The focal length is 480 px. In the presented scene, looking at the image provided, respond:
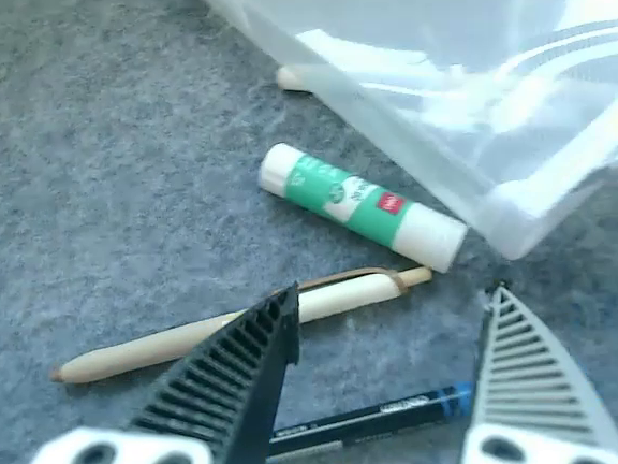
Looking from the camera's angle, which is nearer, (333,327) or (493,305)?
(493,305)

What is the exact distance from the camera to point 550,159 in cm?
19.1

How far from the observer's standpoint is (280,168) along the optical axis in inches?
7.35

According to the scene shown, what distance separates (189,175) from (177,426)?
0.144 metres

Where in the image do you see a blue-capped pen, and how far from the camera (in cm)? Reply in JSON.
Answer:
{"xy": [378, 414], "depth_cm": 15.8}

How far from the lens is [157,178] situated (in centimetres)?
21.2

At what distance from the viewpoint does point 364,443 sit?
0.163 meters

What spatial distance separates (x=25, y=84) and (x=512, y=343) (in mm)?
260

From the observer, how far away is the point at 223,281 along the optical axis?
0.623 feet

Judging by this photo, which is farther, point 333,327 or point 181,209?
point 181,209

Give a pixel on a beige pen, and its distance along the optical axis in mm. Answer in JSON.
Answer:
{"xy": [344, 296], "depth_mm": 174}

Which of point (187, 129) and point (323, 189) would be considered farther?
point (187, 129)

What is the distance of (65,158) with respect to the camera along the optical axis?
225 millimetres

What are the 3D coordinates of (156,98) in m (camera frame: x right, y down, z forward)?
(-0.073, -0.064, 0.231)

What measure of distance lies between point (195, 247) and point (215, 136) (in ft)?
0.174

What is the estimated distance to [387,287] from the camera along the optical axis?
0.173 metres

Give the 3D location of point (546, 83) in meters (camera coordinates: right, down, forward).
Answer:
(0.101, -0.063, 0.206)

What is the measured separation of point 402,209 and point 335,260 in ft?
0.110

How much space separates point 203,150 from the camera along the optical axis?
21.5 cm
